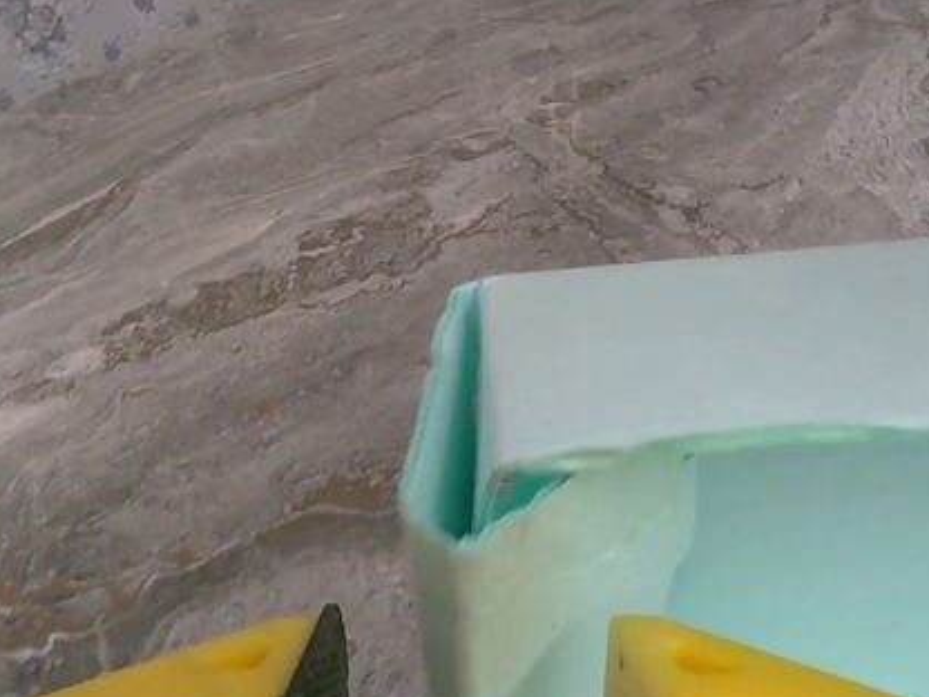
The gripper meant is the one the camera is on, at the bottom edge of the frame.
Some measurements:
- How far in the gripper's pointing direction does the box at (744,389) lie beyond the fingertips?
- 1.0 centimeters
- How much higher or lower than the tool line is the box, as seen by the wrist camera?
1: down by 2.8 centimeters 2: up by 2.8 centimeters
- 2
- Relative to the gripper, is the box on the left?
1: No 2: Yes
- 1
